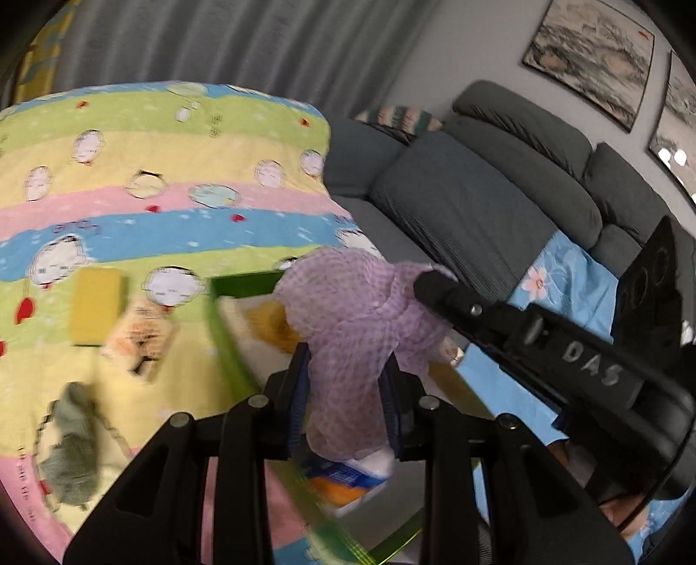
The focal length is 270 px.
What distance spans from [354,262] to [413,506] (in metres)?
0.249

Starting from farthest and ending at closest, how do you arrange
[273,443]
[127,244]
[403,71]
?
[403,71] > [127,244] > [273,443]

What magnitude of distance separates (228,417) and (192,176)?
0.574m

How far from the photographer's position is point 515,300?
23.10 inches

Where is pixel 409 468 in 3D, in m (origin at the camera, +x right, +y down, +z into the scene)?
(0.065, 0.196, 0.229)

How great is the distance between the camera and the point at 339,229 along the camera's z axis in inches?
22.75

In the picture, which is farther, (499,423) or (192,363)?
(192,363)

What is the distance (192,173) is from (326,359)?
55.9cm

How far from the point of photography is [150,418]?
16.7 centimetres

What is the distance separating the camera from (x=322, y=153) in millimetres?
679

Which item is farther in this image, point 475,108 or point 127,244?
point 475,108

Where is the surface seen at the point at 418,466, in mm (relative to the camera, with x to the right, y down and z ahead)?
(76, 197, 234)

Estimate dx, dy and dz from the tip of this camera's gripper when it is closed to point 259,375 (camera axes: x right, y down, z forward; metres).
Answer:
(-0.063, 0.030, 0.045)

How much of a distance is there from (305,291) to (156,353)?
0.190 meters

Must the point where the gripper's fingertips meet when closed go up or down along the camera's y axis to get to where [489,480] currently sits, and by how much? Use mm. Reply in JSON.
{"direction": "down", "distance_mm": 22}

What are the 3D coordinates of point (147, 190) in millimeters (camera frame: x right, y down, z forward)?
(-391, -183, 385)

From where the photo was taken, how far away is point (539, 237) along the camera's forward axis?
59.6 cm

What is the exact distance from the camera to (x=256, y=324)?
0.202 metres

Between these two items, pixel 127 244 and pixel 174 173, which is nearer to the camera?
pixel 127 244

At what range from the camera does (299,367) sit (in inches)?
3.89

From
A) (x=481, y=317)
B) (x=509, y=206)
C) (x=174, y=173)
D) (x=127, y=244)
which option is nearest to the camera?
(x=481, y=317)

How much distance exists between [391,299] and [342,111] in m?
1.342

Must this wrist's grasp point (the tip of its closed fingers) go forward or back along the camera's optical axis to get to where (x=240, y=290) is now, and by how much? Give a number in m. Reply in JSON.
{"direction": "forward", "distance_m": 0.131}

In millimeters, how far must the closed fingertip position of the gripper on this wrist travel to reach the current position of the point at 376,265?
47

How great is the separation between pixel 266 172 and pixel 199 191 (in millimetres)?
192

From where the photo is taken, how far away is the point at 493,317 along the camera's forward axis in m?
0.086

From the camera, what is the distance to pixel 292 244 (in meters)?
0.453
